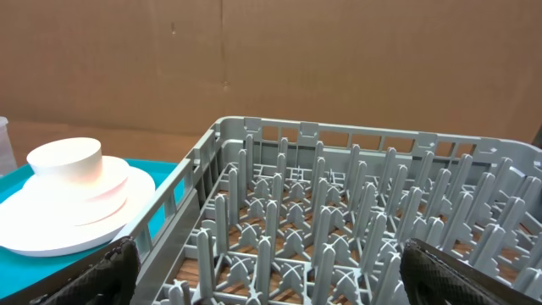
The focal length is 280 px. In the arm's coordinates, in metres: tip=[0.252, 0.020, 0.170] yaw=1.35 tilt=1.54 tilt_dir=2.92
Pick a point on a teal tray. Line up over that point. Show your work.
Teal tray: at (25, 269)
Going straight down, the gripper lands: below the image
Error right in the image ≈ -0.251 m
Error up in the image ≈ 0.133 m
Image right, in the arm's axes = (cos(yaw), sin(yaw)) = (cos(1.35), sin(1.35)) = (0.219, 0.976)
Image up, in the arm's axes = (-sin(yaw), cos(yaw)) = (-0.976, 0.219)
Move = error right · image right + error up · image up = -0.251 · (0.219, 0.976) + 0.133 · (-0.976, 0.219) = (-0.185, -0.216) m
New position = tip + move = (0.252, 0.020) + (-0.185, -0.216) = (0.067, -0.196) m
Length of the move = √((-0.185)² + (-0.216)²) = 0.284 m
Lined up to begin with (within 0.02 m)? 0.284 ≥ 0.02, so no
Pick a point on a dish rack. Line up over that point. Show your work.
Dish rack: at (294, 219)
Going straight down, the gripper lands: below the image
Error right in the image ≈ 0.041 m
Error up in the image ≈ 0.217 m
Image right, in the arm's axes = (cos(yaw), sin(yaw)) = (cos(1.35), sin(1.35)) = (0.219, 0.976)
Image up, in the arm's axes = (-sin(yaw), cos(yaw)) = (-0.976, 0.219)
Move = error right · image right + error up · image up = 0.041 · (0.219, 0.976) + 0.217 · (-0.976, 0.219) = (-0.203, 0.088) m
New position = tip + move = (0.252, 0.020) + (-0.203, 0.088) = (0.049, 0.108) m
Length of the move = √((-0.203)² + 0.088²) = 0.221 m
Lined up to begin with (within 0.02 m)? 0.221 ≥ 0.02, so no
